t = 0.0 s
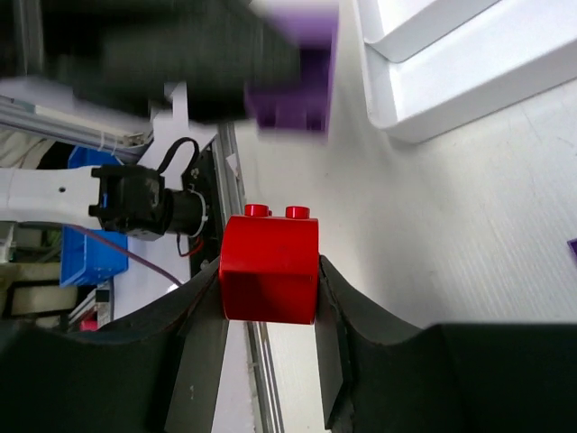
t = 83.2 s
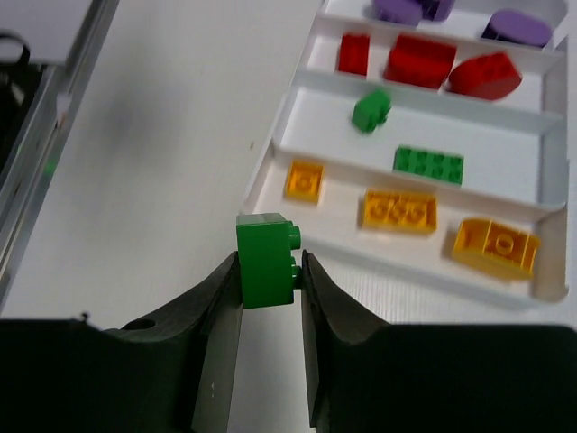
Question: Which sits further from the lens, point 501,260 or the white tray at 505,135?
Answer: the white tray at 505,135

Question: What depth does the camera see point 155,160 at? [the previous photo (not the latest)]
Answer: 27.7 inches

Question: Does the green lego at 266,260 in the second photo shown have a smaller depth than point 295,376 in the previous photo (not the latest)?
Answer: yes

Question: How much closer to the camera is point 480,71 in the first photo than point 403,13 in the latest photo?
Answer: 5.3 inches

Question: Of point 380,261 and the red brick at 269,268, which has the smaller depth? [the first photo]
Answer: the red brick at 269,268

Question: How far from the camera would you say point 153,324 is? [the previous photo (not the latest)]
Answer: 3.0 inches

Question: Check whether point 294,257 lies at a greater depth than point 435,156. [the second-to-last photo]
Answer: no

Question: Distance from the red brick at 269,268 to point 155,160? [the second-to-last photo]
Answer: 26.0 inches

